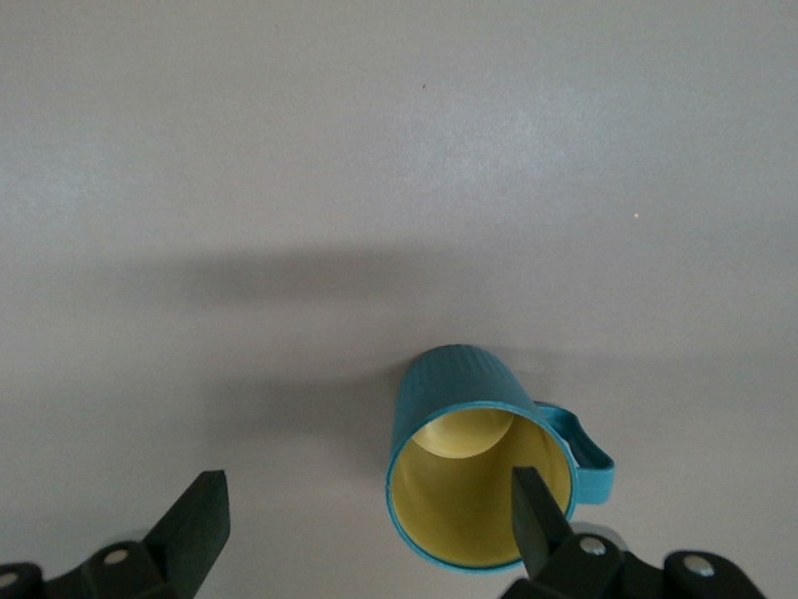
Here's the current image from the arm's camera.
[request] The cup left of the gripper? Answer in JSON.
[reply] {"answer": false}
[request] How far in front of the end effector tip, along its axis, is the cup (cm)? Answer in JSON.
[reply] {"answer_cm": 12.5}
